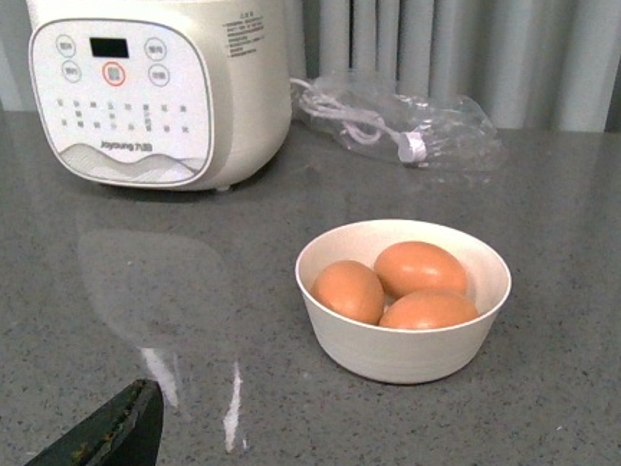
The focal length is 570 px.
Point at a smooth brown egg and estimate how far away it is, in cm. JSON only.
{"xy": [347, 288], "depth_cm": 31.2}
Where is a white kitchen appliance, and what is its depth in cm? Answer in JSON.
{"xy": [158, 65], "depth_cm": 43.0}
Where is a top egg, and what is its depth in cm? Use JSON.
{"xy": [408, 266], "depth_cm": 33.9}
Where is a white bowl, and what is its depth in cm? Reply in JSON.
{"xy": [404, 357], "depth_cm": 28.5}
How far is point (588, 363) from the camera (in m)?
0.32
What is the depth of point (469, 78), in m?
0.70
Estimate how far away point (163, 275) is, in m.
0.40
